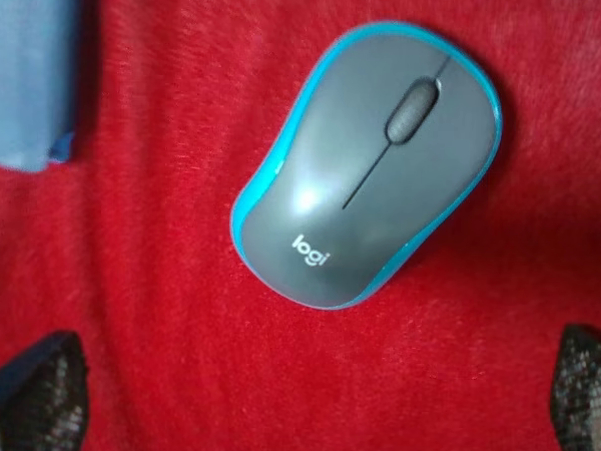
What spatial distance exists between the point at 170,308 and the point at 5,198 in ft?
0.248

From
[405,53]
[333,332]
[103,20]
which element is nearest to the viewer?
[405,53]

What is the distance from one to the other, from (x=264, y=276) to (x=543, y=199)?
9.0 centimetres

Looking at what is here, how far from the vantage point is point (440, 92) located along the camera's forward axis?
16.4cm

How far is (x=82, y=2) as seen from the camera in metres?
0.198

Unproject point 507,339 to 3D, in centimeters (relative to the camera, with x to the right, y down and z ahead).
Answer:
(7.2, 4.0, 21.5)

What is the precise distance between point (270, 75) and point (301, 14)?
2.1cm

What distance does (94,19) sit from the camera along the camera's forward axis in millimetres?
200

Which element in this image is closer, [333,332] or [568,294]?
[568,294]

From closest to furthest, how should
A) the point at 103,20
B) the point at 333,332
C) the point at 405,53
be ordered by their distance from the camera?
the point at 405,53
the point at 103,20
the point at 333,332

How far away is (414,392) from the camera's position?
233mm

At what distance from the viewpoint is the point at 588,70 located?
0.576ft

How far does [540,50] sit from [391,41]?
0.046 meters

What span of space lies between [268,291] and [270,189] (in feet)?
0.210

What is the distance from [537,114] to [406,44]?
0.049 metres

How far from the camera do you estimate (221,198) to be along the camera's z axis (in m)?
0.217

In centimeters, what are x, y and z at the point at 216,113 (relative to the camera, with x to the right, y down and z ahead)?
(-2.8, -3.8, 20.5)

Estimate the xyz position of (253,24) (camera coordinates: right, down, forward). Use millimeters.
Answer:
(-15, -63, 191)

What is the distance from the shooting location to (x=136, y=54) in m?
0.202

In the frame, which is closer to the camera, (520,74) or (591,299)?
(520,74)

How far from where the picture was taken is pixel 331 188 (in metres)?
0.168

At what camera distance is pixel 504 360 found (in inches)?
8.61

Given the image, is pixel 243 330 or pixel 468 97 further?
pixel 243 330
